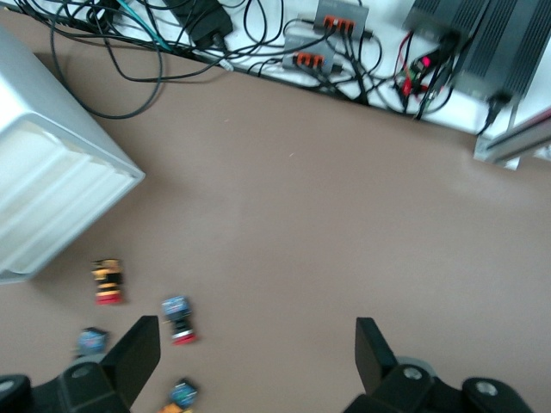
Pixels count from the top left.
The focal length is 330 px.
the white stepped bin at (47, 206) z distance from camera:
19.2 in
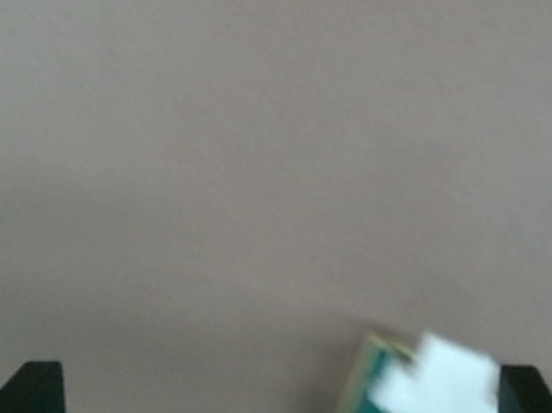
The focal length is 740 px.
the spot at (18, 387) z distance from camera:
5.7 in
